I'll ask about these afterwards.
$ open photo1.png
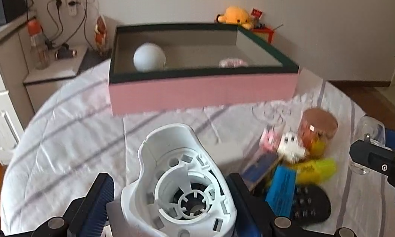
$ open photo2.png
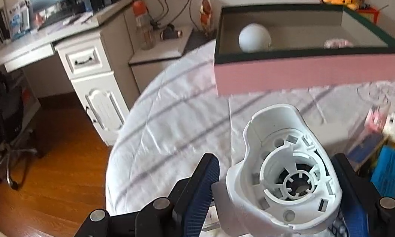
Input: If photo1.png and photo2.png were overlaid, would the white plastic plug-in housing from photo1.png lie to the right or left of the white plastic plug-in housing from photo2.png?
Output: left
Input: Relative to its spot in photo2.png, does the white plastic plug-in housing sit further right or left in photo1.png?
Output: left
